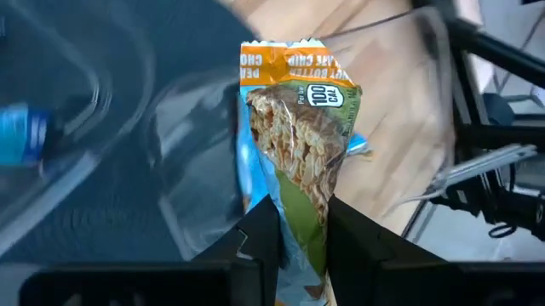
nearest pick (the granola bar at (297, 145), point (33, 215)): The granola bar at (297, 145)
